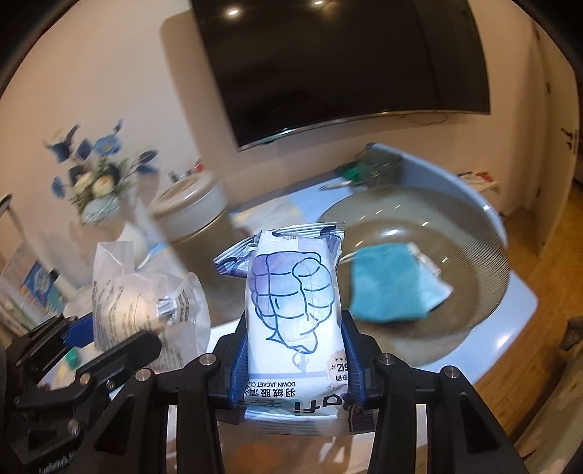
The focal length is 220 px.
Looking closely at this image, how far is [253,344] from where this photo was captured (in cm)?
8.4

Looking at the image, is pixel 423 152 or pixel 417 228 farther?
pixel 423 152

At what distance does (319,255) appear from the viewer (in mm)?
106

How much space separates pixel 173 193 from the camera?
0.16 m

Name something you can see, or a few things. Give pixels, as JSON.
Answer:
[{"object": "teal cloth", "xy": [394, 288]}, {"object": "blue desk", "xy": [517, 303]}]

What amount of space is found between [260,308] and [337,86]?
19.04 inches

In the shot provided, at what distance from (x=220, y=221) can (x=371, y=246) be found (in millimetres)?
238

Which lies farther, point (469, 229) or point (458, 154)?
point (458, 154)

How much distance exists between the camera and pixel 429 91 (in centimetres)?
40.4

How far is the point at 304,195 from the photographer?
520 millimetres

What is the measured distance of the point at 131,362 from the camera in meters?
0.07

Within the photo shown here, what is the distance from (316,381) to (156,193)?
0.58 m

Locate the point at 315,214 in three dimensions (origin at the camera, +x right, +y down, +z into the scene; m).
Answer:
(0.043, -0.088, 0.448)

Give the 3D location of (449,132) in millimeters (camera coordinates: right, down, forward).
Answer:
(597, -483, 604)

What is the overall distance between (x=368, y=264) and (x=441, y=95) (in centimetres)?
59.5

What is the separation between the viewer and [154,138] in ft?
1.29

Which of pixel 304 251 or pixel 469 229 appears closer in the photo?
pixel 304 251

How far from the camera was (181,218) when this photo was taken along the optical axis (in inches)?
6.14
